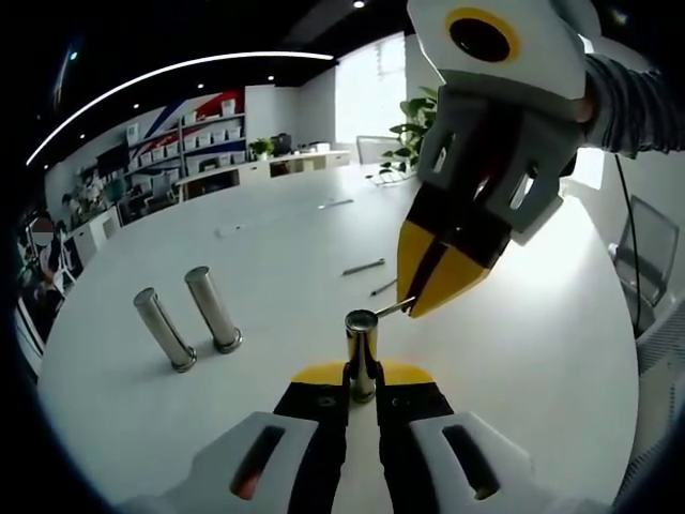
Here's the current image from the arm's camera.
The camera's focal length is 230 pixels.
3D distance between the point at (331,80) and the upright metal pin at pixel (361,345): 502.0 centimetres
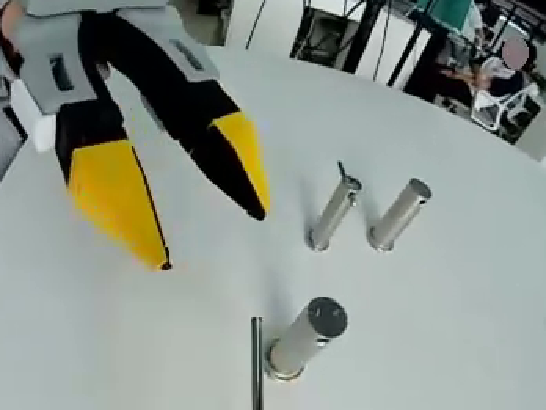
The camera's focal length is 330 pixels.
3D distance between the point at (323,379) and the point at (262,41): 196.3 centimetres
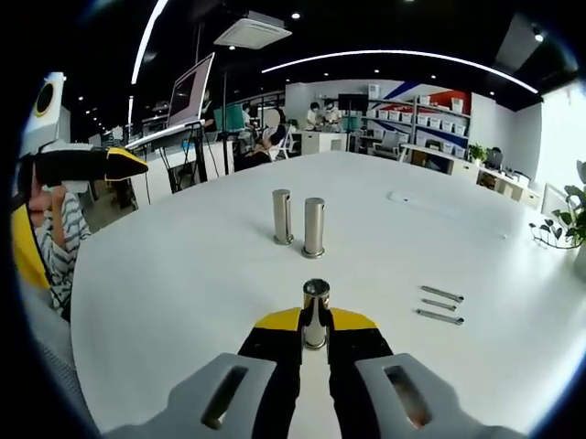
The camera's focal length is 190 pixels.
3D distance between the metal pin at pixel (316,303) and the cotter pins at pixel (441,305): 13.9 centimetres
